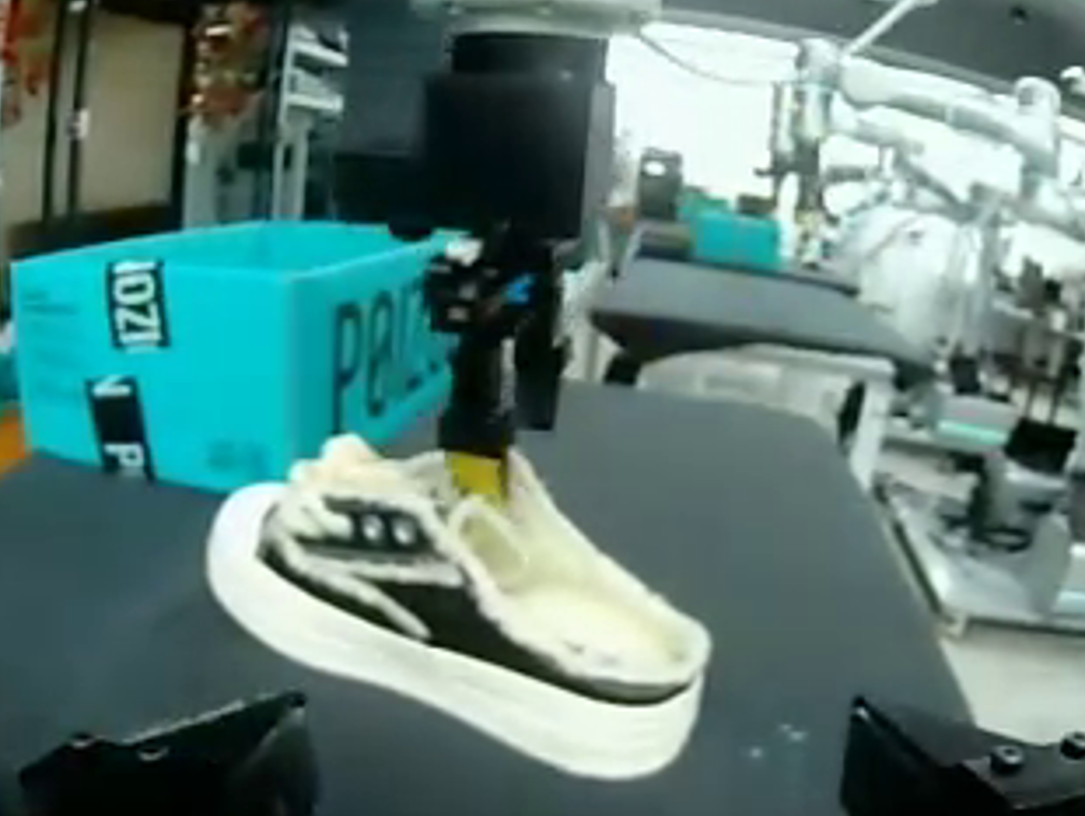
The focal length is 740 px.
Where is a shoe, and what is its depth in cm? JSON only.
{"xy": [411, 586], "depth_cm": 29.0}
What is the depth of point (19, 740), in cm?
22.9
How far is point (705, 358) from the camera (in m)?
1.412
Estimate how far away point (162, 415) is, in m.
0.456
